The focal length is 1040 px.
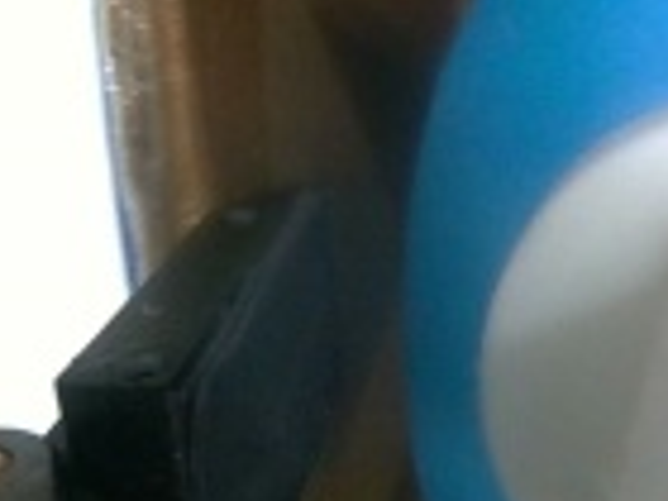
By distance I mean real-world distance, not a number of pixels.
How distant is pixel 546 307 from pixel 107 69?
0.052 meters

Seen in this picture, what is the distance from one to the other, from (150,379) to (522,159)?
0.028 m

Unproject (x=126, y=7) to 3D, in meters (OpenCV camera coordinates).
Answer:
(-0.017, -0.020, 0.089)

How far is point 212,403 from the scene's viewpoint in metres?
0.070

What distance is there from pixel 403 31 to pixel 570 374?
127 millimetres

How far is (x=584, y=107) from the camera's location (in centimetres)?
6.8

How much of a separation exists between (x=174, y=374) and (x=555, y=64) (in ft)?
0.106

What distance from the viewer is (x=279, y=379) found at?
82 millimetres

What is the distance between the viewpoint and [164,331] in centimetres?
7.3

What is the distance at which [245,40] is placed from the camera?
10.7 cm

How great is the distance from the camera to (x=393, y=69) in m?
0.167

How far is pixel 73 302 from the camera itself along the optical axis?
30.6cm

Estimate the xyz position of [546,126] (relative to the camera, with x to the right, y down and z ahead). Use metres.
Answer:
(0.015, -0.009, 0.070)

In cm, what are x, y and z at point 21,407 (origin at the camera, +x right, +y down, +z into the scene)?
(-8.6, 4.4, 32.2)

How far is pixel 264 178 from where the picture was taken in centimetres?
9.8

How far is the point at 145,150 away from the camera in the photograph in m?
0.092

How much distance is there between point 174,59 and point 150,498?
3.9 cm

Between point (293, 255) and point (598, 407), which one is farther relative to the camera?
point (293, 255)

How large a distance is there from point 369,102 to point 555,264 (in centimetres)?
9.9
